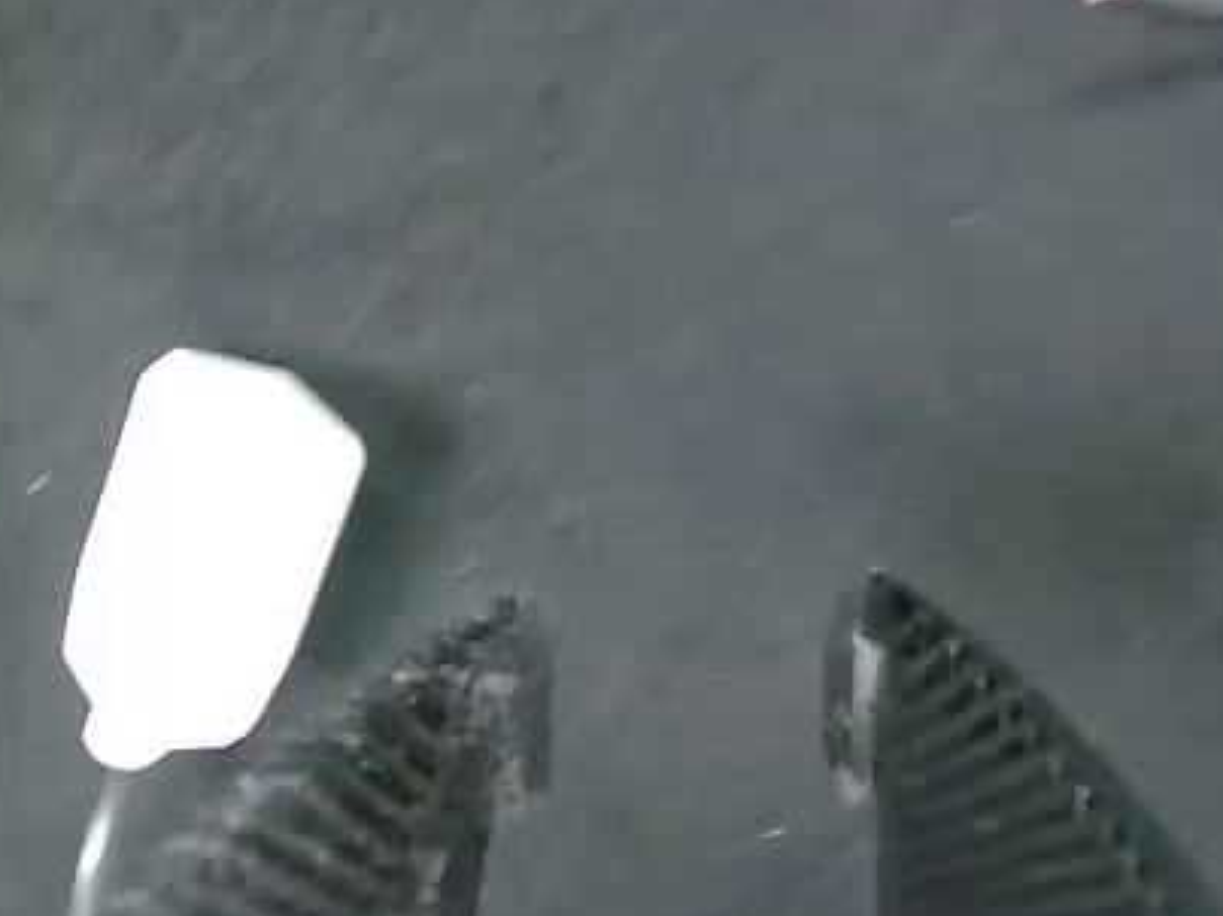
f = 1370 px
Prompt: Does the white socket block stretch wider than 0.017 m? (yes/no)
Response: yes

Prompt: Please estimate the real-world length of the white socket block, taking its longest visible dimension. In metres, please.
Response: approximately 0.067 m

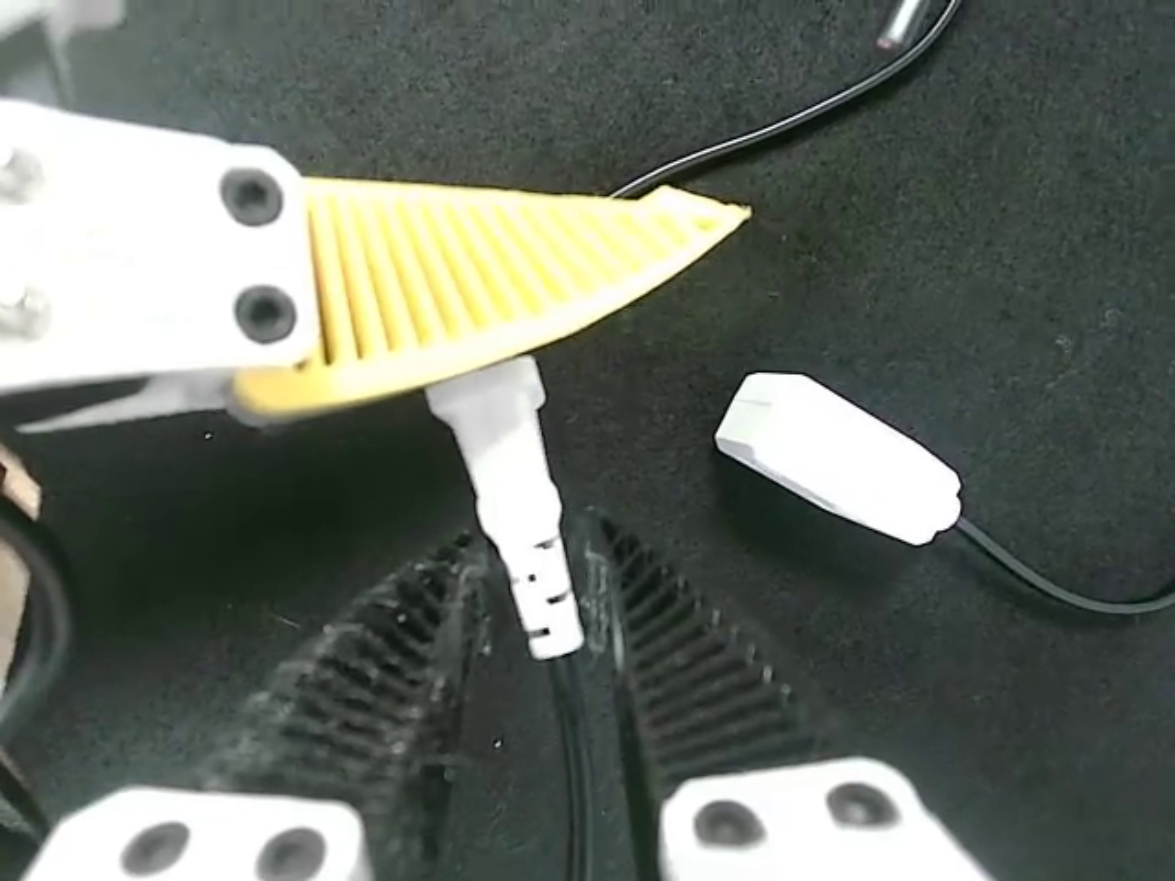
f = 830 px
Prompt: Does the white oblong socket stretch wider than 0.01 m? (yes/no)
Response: yes

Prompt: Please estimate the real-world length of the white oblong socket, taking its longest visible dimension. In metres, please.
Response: approximately 0.054 m

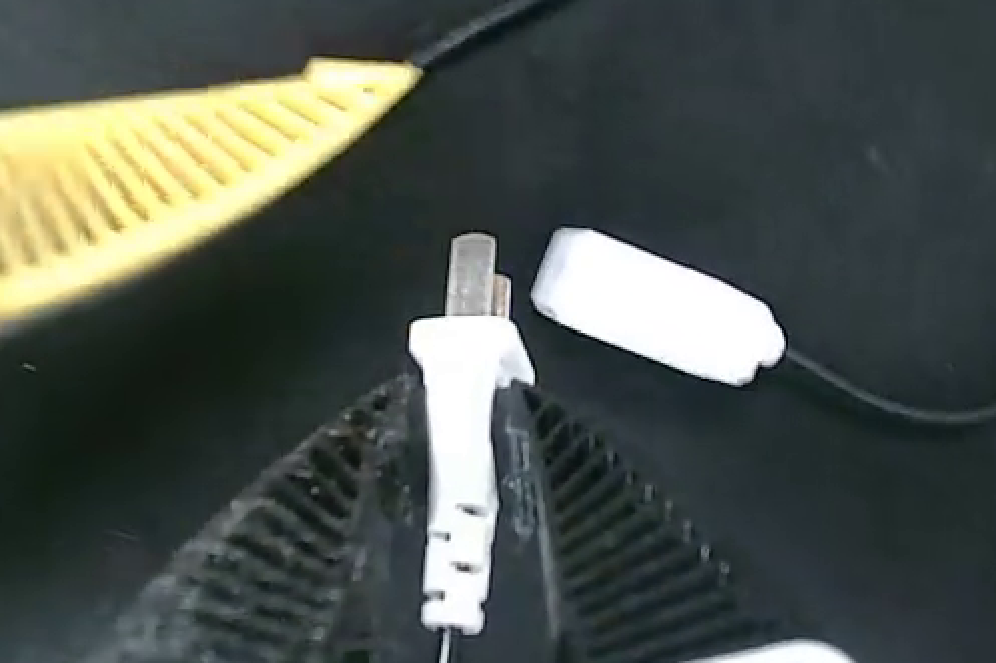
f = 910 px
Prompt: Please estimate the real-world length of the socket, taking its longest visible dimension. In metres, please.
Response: approximately 0.057 m

